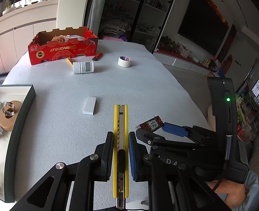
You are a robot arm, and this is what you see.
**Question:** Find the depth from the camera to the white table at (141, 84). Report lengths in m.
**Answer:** Maybe 0.390 m.

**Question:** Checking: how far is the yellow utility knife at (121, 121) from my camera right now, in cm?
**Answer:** 12.8 cm from the camera.

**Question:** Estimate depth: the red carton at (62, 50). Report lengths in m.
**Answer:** I'd estimate 0.344 m.

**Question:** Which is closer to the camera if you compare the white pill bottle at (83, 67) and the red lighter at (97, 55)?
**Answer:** The white pill bottle, I think.

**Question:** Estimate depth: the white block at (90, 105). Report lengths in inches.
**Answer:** Roughly 10.1 in from the viewpoint.

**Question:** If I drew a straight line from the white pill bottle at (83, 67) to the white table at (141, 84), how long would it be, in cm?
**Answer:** I get 20.4 cm.

